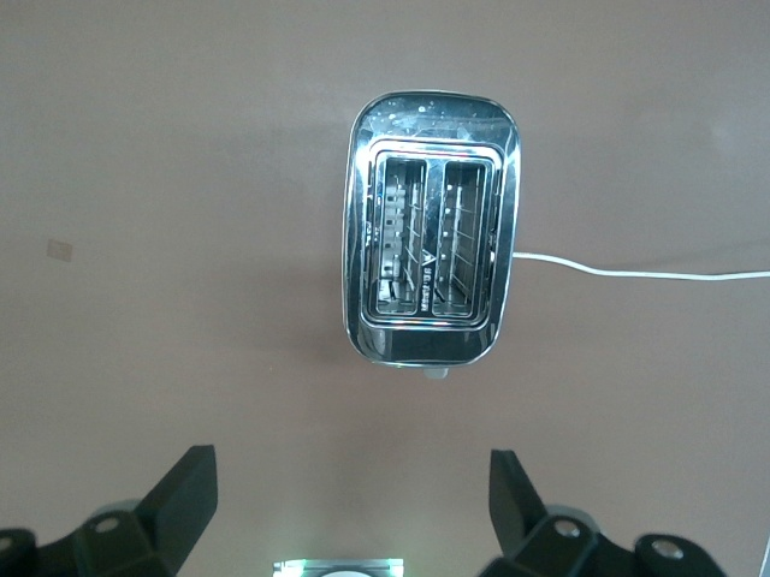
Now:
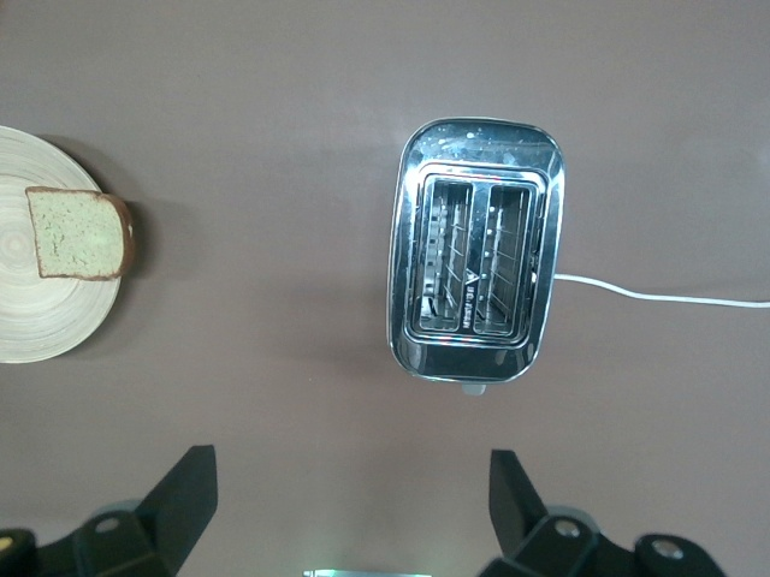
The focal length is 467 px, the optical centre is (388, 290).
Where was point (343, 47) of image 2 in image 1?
[290, 18]
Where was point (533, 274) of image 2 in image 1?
[491, 253]
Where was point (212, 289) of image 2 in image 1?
[162, 279]
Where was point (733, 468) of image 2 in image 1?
[691, 436]
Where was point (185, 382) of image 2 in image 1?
[139, 378]
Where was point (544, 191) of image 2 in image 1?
[500, 167]
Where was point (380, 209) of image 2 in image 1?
[336, 190]
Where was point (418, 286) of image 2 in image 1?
[373, 269]
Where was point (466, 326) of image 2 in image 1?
[424, 309]
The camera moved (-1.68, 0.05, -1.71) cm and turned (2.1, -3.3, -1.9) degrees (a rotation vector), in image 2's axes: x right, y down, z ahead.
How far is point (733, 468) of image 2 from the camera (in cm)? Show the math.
Match in image 1: (691, 436)
Lens distortion: small
Corrected for the turn = (691, 436) rotated by (-2.1, 3.3, 1.9) degrees = (729, 472)
Shift in x = 729 − 733 = -4 px, too small to triangulate
Depth ≈ 66.5 cm
